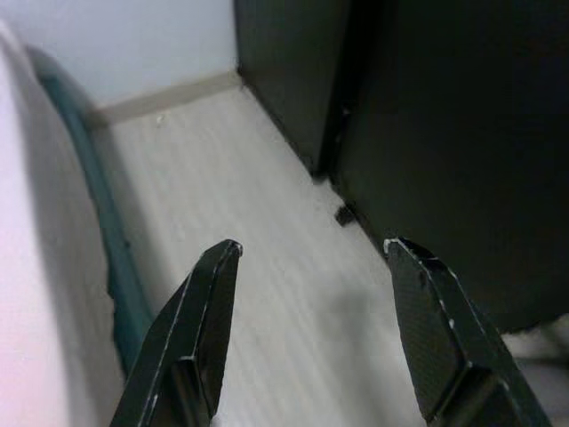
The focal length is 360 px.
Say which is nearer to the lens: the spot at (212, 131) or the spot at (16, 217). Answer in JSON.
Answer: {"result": "spot at (16, 217)"}
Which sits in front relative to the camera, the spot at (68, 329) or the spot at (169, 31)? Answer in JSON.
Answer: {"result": "spot at (68, 329)"}
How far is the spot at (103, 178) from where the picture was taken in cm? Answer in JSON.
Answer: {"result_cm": 87.9}
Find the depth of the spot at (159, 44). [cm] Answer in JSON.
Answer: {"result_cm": 91.2}
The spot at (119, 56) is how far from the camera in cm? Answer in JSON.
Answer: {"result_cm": 89.5}
